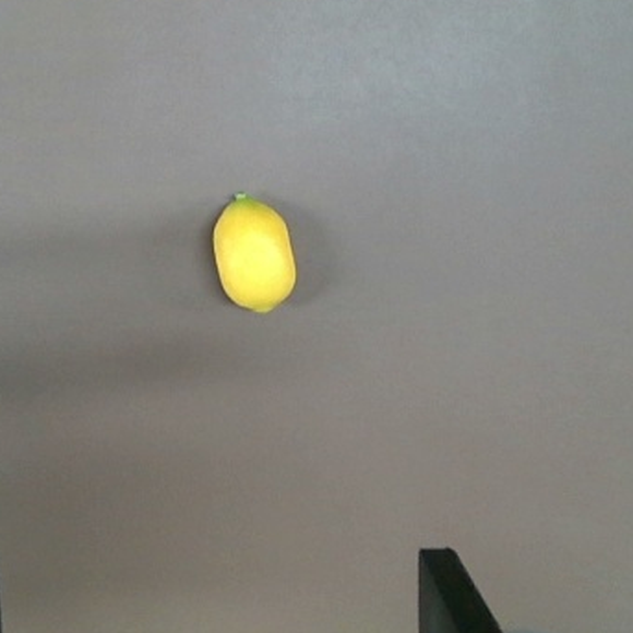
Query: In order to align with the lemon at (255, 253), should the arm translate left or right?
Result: right
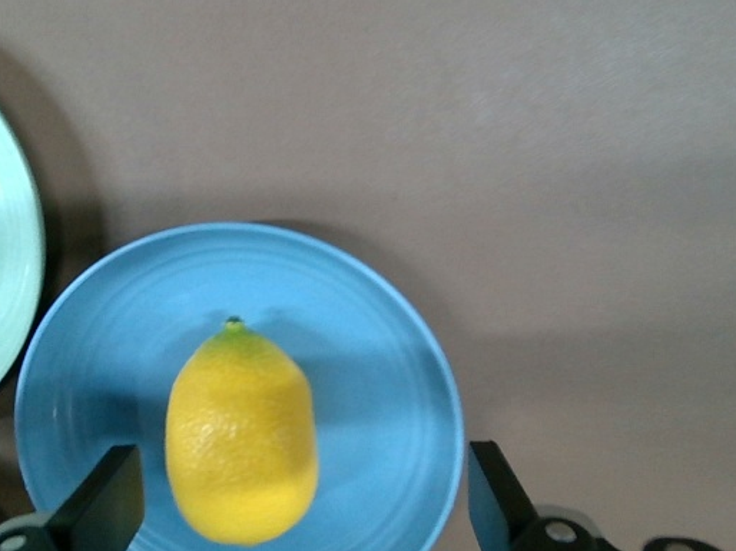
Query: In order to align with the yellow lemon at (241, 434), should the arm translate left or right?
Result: left
